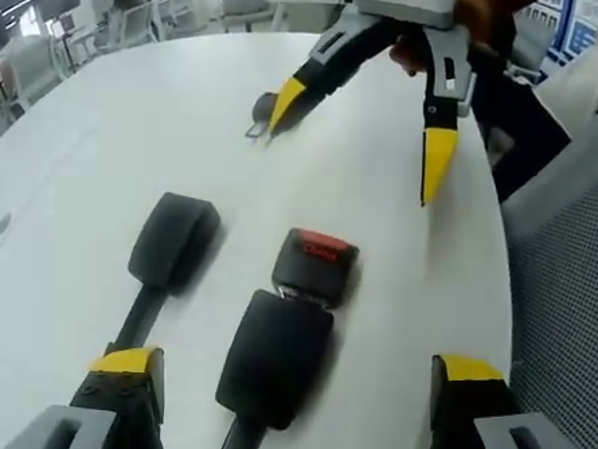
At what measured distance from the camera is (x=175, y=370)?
16.1 cm

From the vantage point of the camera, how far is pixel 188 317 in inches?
7.29

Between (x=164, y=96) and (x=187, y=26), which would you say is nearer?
(x=164, y=96)

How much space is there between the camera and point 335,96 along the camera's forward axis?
37.0 cm

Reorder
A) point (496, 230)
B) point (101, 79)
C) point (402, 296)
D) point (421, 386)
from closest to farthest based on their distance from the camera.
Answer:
point (421, 386)
point (402, 296)
point (496, 230)
point (101, 79)

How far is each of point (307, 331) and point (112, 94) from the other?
1.966 feet

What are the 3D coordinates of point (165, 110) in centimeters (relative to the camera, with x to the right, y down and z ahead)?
(-20.0, -17.1, 37.2)

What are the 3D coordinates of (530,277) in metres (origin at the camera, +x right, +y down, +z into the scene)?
(0.221, 0.051, 0.203)

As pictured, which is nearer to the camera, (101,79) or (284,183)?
(284,183)

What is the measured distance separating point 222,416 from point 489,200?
298mm

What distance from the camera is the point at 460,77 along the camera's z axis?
0.15 metres

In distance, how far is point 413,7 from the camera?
5.45 inches

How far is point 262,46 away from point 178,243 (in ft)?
1.75

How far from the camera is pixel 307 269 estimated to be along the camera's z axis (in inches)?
7.09

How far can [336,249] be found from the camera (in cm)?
18.2

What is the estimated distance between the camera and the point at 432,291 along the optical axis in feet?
0.63

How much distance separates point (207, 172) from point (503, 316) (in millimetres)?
301

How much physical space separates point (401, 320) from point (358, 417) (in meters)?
0.07

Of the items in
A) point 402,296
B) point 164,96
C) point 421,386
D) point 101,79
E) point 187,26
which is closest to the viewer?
point 421,386

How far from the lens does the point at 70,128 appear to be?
390mm

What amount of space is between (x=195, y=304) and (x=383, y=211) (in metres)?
0.17

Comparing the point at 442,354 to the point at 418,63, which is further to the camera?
the point at 418,63

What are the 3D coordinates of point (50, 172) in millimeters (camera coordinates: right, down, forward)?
(-381, -80, 308)
